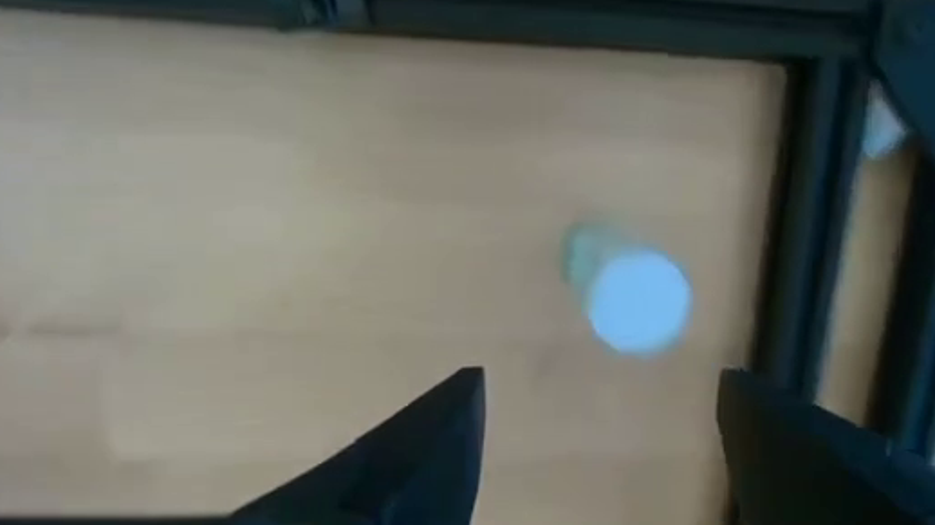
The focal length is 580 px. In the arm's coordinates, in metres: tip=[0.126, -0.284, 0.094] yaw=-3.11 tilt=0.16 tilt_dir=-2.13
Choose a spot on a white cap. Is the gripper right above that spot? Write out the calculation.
White cap: pixel (638, 289)
Going straight down, the gripper lands at: (554, 283)
Gap right in the image ≈ 0.015 m
Gap up in the image ≈ 0.012 m
Image right, in the arm's axes = (cos(yaw), sin(yaw)) = (cos(-3.11), sin(-3.11)) = (-1.000, -0.032)
Image up, in the arm's axes = (-sin(yaw), cos(yaw)) = (0.032, -1.000)
Move = gap right × image right + gap up × image up = 0.015 × (-1.000, -0.032) + 0.012 × (0.032, -1.000) = (-0.015, -0.012) m
Target = tip + move = (0.126, -0.284) + (-0.015, -0.012) = (0.111, -0.296) m
Length of the move = √((-0.015)² + (-0.012)²) = 0.019 m
Lined up (within 0.02 m)? 0.019 < 0.02, so yes
